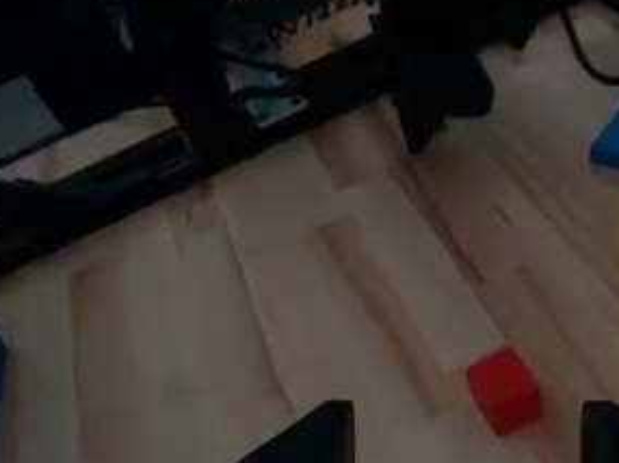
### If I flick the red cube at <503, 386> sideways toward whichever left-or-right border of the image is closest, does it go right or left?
right

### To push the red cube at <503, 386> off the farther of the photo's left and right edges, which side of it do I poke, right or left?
right

